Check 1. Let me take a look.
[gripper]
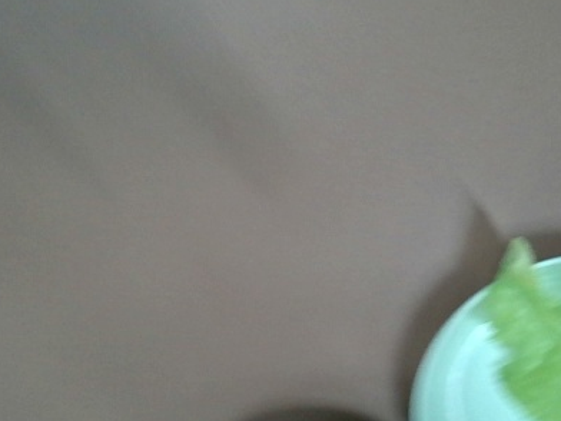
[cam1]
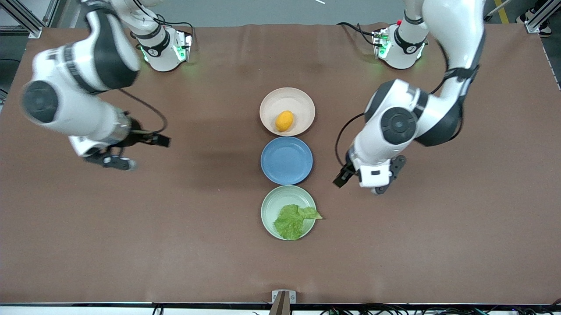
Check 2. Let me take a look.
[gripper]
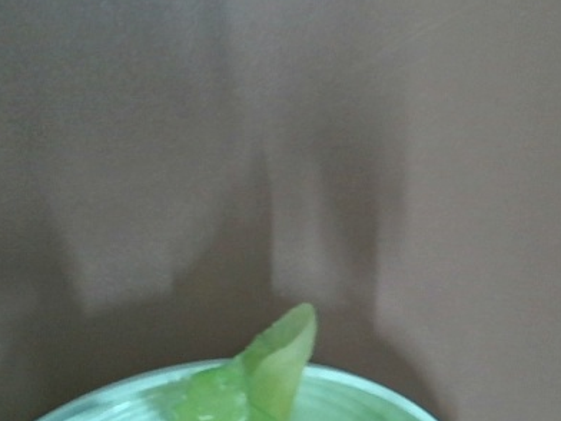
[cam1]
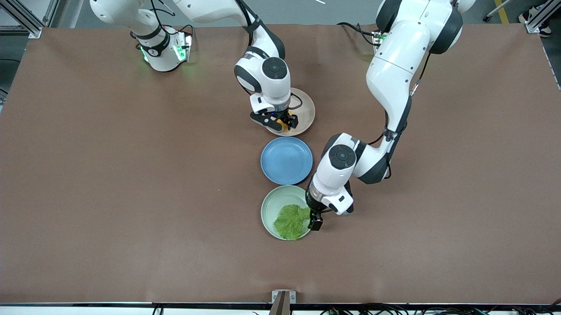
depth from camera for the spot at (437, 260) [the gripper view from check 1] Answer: 13.6 inches.
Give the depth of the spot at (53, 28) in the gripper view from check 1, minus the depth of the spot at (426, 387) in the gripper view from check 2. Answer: 5.6 inches.
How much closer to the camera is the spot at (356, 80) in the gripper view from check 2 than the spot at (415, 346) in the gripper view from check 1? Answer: 7.3 inches.
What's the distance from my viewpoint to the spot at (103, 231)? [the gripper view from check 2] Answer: 6.4 inches.
